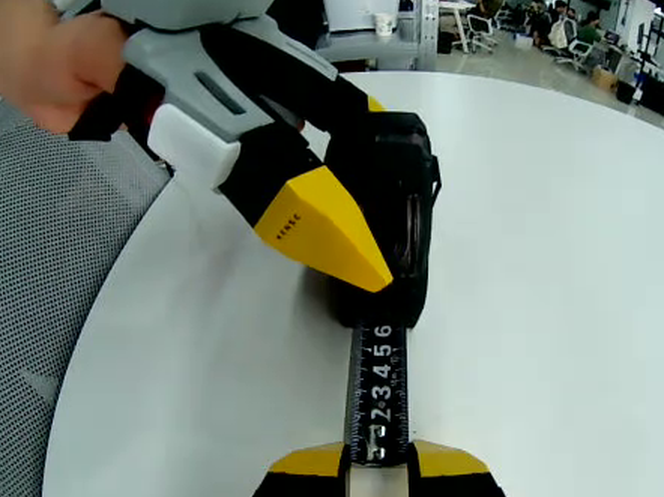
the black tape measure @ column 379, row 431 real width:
2.3 cm.
